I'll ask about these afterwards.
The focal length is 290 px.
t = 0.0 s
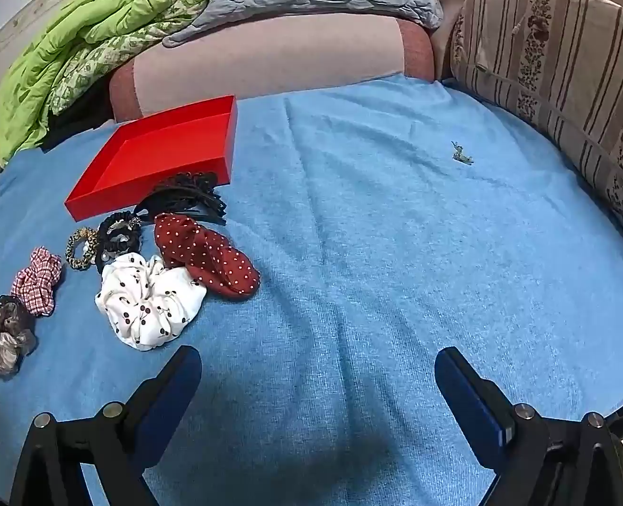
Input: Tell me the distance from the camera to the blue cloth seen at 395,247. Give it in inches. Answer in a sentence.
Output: The blue cloth seen at 395,247 lies at roughly 9.4 in from the camera.
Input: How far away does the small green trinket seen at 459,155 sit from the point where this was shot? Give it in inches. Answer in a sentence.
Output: The distance from the camera to the small green trinket seen at 459,155 is 13.4 in.
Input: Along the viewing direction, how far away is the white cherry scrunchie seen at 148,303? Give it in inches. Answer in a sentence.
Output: The z-distance from the camera to the white cherry scrunchie seen at 148,303 is 6.5 in.
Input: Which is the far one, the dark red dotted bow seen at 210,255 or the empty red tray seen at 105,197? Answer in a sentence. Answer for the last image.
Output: Of the dark red dotted bow seen at 210,255 and the empty red tray seen at 105,197, the one with the larger depth is the empty red tray.
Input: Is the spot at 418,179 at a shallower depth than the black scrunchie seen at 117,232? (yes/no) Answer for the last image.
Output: no
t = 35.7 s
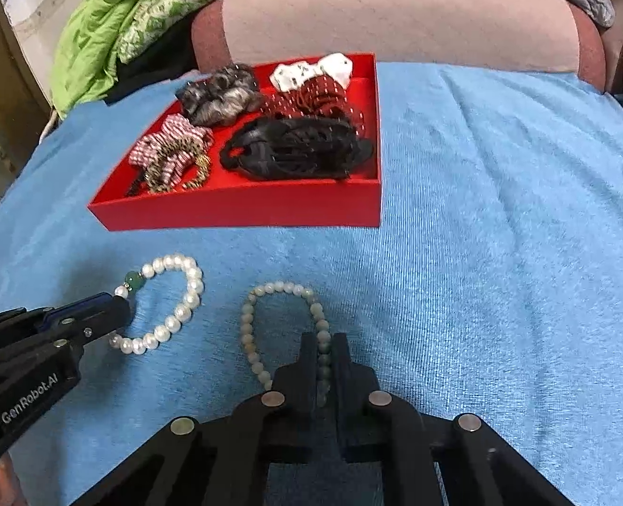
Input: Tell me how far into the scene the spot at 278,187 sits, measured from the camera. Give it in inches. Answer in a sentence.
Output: Looking through the camera, the spot at 278,187 is about 6.1 in away.
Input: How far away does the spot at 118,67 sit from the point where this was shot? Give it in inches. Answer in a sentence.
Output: The camera's distance to the spot at 118,67 comes out to 18.2 in.
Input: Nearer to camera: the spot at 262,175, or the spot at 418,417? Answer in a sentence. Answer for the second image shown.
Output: Between the spot at 262,175 and the spot at 418,417, the one closer to the camera is the spot at 418,417.
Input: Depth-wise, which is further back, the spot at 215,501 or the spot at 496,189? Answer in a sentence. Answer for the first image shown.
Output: Comparing the spot at 215,501 with the spot at 496,189, the object at greater depth is the spot at 496,189.
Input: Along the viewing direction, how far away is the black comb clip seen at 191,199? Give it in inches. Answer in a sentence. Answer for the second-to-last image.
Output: The camera sees the black comb clip seen at 191,199 at a depth of 10.6 in.
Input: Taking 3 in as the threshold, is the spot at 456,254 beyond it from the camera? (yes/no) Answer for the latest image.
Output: yes
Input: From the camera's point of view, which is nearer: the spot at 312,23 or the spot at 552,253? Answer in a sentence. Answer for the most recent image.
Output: Between the spot at 312,23 and the spot at 552,253, the one more in the foreground is the spot at 552,253.
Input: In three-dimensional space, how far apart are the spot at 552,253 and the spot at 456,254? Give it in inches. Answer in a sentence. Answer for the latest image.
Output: distance from the spot at 552,253 to the spot at 456,254 is roughly 2.7 in
